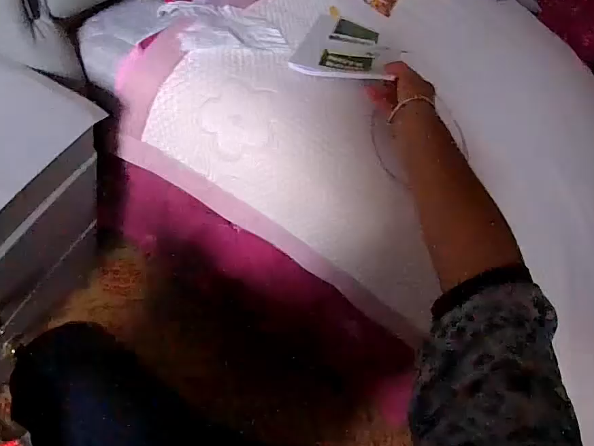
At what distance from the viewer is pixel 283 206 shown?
533 mm

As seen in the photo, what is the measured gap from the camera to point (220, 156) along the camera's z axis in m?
0.516

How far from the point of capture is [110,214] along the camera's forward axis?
2.606 feet

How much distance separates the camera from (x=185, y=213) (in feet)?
2.102

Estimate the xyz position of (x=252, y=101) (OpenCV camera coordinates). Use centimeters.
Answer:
(-4.9, -14.7, 49.6)

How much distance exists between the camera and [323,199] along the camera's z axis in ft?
1.713

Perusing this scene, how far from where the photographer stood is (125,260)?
2.696 feet

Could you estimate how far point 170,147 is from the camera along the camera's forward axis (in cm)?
52.8

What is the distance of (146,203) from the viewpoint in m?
0.672

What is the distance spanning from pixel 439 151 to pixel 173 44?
0.342 meters

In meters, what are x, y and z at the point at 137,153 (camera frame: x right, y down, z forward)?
(-0.217, -0.099, 0.547)

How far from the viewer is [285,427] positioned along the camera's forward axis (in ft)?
2.189

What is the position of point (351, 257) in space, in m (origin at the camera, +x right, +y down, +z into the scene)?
(0.072, 0.045, 0.551)

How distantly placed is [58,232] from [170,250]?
255mm

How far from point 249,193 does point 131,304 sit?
423mm
